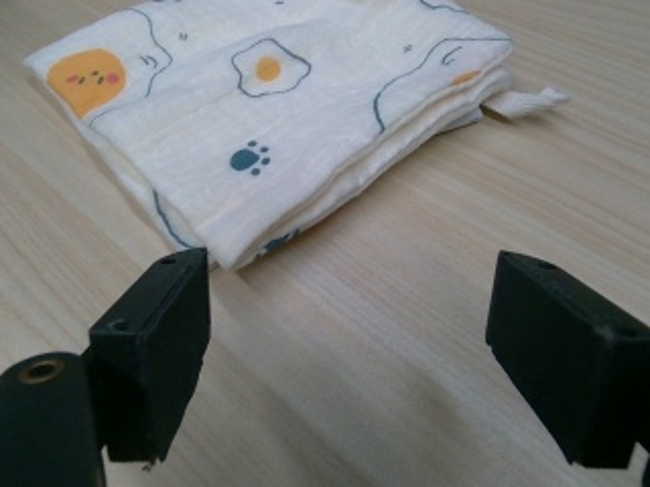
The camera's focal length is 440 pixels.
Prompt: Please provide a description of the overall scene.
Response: A folded white cloth with printed patterns, including a fried egg and a paw print, lies on a surface with a pale wood-grain appearance. Two dark gripper jaws extend into the lower part of the view, one on each side, with nothing held between them.

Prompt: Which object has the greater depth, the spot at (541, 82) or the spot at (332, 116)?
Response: spot at (541, 82)

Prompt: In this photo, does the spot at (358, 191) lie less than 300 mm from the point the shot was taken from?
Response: yes

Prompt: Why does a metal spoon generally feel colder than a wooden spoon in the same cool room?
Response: Metal conducts heat away from the hand more quickly than wood does.

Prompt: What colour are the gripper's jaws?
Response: The gripper's jaws are black.

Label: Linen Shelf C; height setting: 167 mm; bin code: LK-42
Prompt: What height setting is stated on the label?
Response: 167 mm

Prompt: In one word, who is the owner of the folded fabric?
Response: Unknown

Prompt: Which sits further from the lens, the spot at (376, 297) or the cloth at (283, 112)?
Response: cloth at (283, 112)

